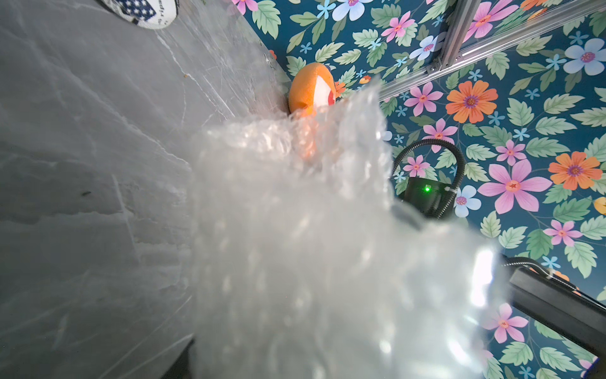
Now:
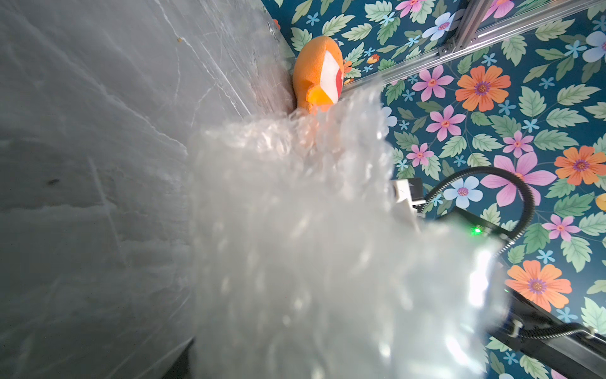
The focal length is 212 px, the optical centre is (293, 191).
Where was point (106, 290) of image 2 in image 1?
[124, 283]
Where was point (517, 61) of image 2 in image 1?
[502, 75]
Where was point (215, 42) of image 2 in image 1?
[216, 75]
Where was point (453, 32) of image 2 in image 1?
[438, 52]
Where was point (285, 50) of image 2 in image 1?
[282, 76]
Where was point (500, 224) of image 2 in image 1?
[501, 231]
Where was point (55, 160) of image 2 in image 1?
[88, 176]
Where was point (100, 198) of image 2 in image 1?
[120, 207]
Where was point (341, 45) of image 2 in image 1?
[333, 68]
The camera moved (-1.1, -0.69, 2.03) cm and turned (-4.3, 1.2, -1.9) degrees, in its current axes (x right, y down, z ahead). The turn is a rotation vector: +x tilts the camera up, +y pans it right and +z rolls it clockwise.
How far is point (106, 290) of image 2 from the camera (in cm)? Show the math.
In image 1: (124, 283)
Lens distortion: small
Corrected for the turn = (124, 283) rotated by (4.3, -1.2, 1.9) degrees = (119, 260)
Disparity in y = 260 - 290 = -30 px
Pixels from centre = 260 - 191 = 69 px
Depth = (focal length · move down - pixels from centre · move ahead) / disparity = (212 · (-0.69) - 69 · 2.03) / (-30) = (-146.28 - 140.07) / (-30) = -286.35 / (-30) = 9.5 cm
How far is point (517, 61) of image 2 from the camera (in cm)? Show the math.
In image 1: (502, 75)
Lens distortion: small, but non-square pixels can throw off triangulation
Estimated depth ≈ 55.2 cm
